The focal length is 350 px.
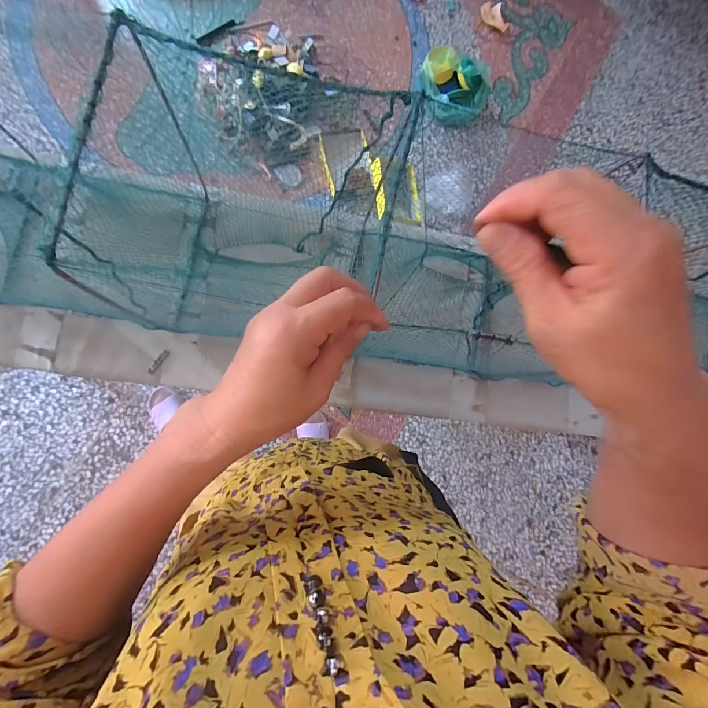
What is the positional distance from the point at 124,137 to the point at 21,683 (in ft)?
4.661

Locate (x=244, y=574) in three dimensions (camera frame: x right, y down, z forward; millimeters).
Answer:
(-63, 127, 204)

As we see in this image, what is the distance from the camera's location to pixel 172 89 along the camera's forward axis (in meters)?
1.165

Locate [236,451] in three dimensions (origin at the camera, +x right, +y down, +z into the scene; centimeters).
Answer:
(-6.8, 5.7, 20.6)

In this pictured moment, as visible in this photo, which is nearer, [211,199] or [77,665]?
[77,665]

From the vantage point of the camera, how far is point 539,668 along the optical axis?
0.178m

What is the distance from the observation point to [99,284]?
421mm

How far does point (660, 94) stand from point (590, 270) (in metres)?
2.006

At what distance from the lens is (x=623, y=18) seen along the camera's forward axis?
4.702 ft

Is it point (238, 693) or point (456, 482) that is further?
point (456, 482)

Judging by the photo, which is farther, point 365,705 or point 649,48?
point 649,48

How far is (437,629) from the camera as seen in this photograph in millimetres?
186

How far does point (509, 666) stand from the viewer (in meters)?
0.174

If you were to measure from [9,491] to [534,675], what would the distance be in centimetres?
138.7

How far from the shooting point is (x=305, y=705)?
152mm

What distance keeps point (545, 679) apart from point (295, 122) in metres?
1.442

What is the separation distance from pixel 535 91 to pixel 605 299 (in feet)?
5.554

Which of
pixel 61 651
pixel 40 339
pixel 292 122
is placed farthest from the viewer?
pixel 292 122

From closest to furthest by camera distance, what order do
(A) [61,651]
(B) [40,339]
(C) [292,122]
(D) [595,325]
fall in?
1. (D) [595,325]
2. (A) [61,651]
3. (B) [40,339]
4. (C) [292,122]

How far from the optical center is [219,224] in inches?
20.73

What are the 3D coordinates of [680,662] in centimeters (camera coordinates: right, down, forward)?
(17.2, 16.3, 18.7)

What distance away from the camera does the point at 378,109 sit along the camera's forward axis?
1.261 metres

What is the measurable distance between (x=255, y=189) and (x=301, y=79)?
405 mm
